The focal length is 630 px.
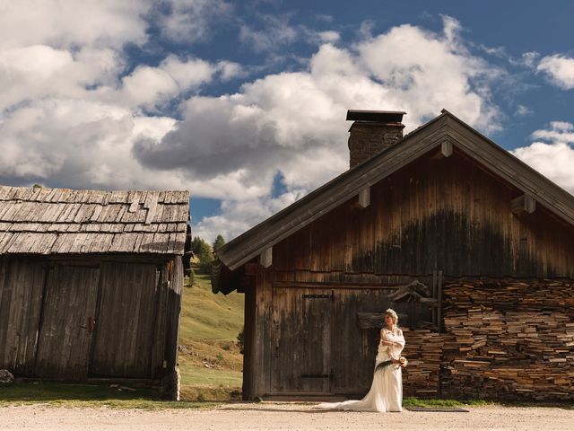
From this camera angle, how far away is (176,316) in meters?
16.7

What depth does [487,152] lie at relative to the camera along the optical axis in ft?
40.5

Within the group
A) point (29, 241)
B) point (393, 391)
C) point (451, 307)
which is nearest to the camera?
point (393, 391)

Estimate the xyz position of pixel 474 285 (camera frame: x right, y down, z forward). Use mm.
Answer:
(3772, 1395, 12672)

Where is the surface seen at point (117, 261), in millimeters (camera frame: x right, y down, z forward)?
(-4070, 1112, 15195)

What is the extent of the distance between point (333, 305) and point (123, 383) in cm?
562

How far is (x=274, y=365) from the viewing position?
12.3m

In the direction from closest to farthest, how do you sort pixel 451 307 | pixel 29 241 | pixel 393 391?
pixel 393 391 < pixel 451 307 < pixel 29 241

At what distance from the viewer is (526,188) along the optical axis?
1229 cm

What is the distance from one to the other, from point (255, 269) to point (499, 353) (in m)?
5.05

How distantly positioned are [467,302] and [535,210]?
2425 mm

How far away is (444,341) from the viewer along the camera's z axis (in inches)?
488

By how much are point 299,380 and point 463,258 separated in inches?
163

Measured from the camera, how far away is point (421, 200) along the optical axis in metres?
12.9

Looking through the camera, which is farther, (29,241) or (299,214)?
(29,241)

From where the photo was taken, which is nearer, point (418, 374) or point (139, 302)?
point (418, 374)

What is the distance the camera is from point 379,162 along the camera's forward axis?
1210cm

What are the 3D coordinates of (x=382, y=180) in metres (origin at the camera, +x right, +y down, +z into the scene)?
(1.92, -0.71, 12.67)

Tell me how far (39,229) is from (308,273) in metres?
7.03

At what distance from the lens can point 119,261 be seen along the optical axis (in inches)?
598

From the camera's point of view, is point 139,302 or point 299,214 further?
point 139,302

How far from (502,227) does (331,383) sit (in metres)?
4.72

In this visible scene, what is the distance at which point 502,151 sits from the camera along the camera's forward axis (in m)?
12.4
